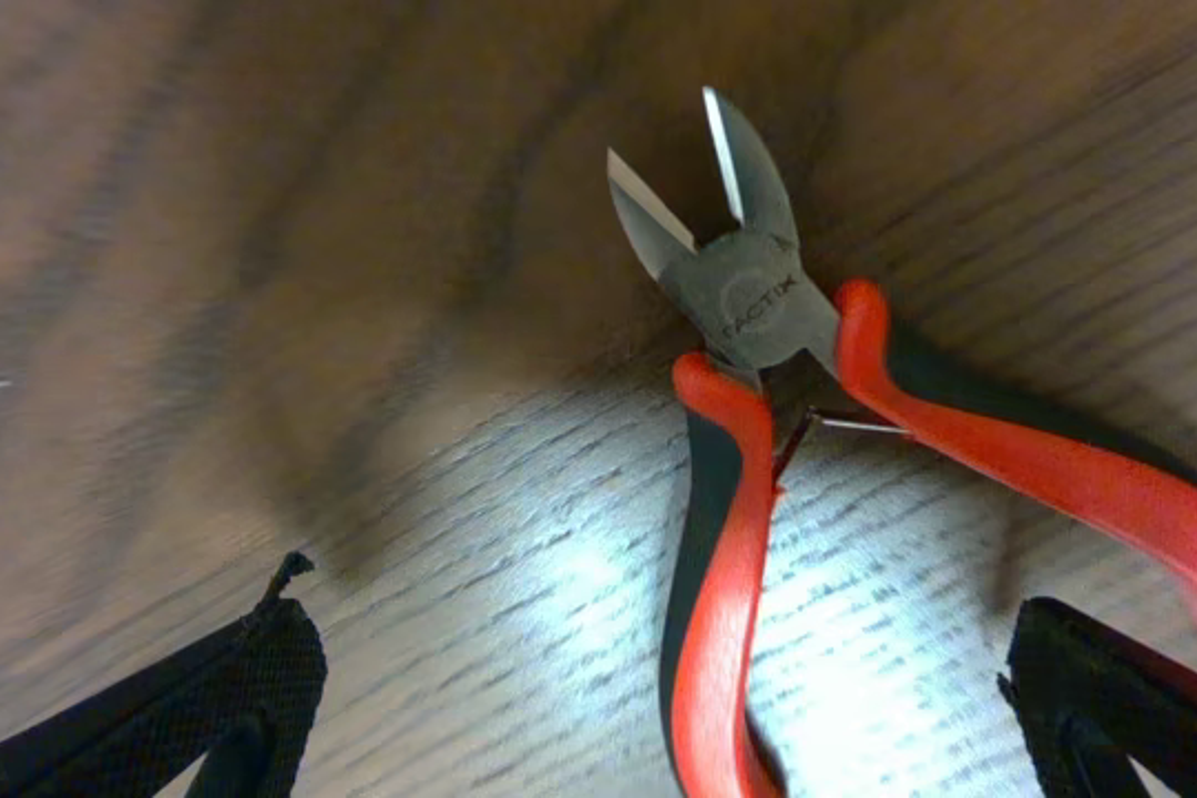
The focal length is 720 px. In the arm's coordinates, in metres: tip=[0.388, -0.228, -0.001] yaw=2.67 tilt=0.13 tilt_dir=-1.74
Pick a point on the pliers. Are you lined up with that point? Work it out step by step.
Pliers: pixel (1076, 464)
Spot straight below the gripper: (656, 659)
Error right in the image ≈ 0.047 m
Error up in the image ≈ 0.032 m
Image right, in the arm's axes = (cos(yaw), sin(yaw)) = (cos(2.67), sin(2.67)) = (-0.891, 0.454)
Image up, in the arm's axes = (-sin(yaw), cos(yaw)) = (-0.454, -0.891)
Move = error right * image right + error up * image up = 0.047 * (-0.891, 0.454) + 0.032 * (-0.454, -0.891) = (-0.056, -0.007) m
New position = tip + move = (0.388, -0.228) + (-0.056, -0.007) = (0.332, -0.235) m
Distance to move = sqrt((-0.056)^2 + (-0.007)^2) = 0.056 m
Lined up (within 0.02 m)? 0.056 >= 0.02, so no
